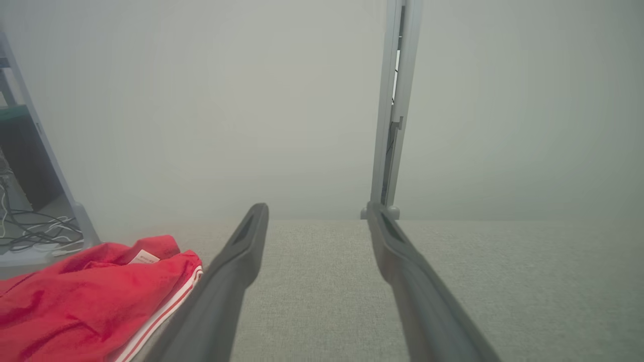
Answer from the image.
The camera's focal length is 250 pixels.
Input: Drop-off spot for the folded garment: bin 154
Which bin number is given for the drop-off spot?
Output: The drop-off spot is bin 154.
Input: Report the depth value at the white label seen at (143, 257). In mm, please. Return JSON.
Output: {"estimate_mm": 295}
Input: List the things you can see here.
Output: Gripper fingers, red cloth, pale panels, metal post, cables
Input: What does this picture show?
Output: Two grey gripper fingers reach over a plain grey surface with a red piece of fabric at the left and pale panels behind.
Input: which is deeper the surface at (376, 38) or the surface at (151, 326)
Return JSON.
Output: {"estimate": "surface at (376, 38)"}
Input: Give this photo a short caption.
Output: Gripper view of a grey surface
